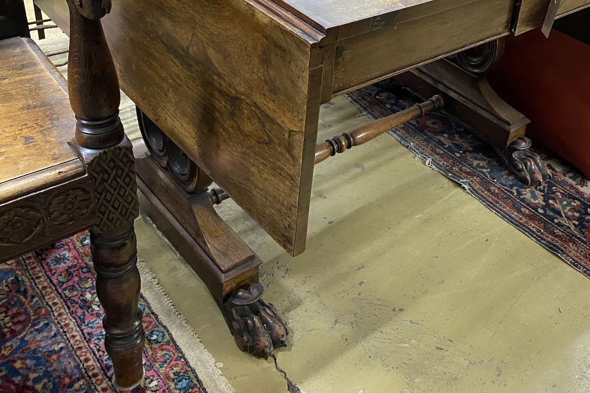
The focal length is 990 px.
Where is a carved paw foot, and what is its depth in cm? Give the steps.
Pixel: (254, 322)
Edges: (236, 291), (272, 352)
Size in the image = sqrt((272 - 236)**2 + (352 - 291)**2) = 71 px
Actual size ~ 14.1 cm
Distance from the camera = focal length * actual size / size in the image = 990 * 14.1 / 71 = 196.6 cm
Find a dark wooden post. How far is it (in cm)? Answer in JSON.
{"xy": [109, 188], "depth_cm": 159.3}
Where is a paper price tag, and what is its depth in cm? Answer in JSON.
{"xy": [552, 11], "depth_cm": 178.6}
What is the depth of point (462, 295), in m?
2.141
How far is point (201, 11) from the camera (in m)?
1.614
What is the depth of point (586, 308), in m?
2.141
